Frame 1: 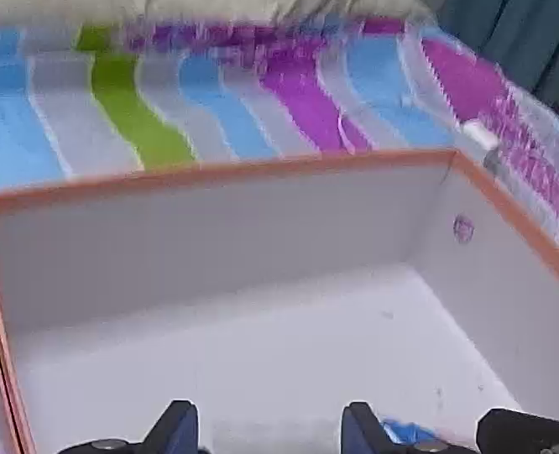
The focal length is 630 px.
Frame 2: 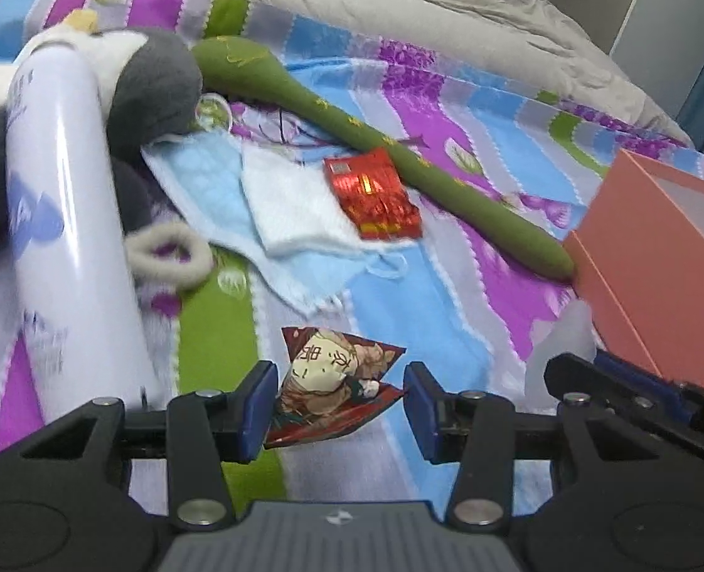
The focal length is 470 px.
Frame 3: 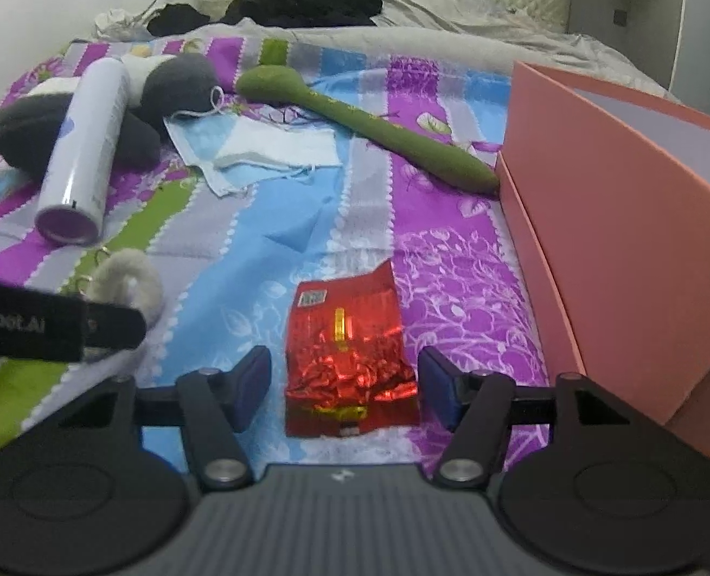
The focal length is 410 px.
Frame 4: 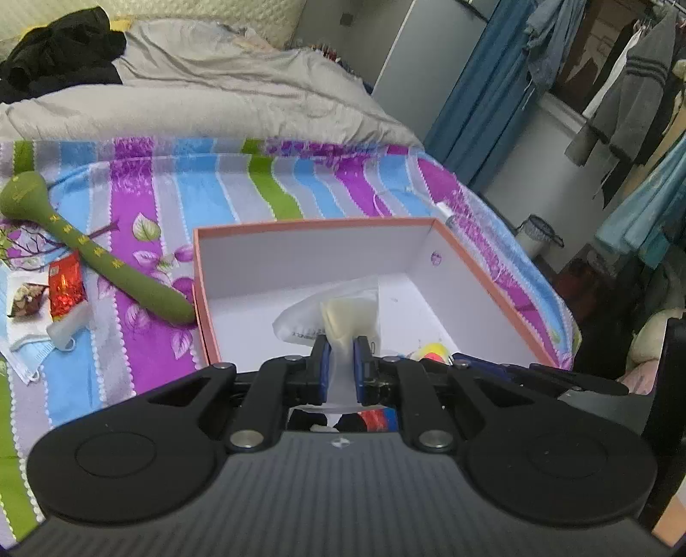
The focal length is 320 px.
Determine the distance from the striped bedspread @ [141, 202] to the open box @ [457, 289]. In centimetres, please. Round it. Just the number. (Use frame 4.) 50
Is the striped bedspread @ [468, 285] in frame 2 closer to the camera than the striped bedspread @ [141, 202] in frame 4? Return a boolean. true
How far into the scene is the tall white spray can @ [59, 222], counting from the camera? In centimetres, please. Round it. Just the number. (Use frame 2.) 19
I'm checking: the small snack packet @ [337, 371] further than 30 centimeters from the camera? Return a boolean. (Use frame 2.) false
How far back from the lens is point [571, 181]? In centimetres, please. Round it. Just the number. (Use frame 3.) 17
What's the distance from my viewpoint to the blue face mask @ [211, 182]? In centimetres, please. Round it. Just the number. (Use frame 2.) 34
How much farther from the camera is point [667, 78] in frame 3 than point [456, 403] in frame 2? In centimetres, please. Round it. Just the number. 118
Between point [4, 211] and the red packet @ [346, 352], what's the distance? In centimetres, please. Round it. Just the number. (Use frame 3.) 41
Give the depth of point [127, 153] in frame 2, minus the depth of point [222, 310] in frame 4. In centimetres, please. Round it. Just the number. -9
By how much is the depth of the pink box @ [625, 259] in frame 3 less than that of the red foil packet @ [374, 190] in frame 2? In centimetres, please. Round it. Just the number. 26
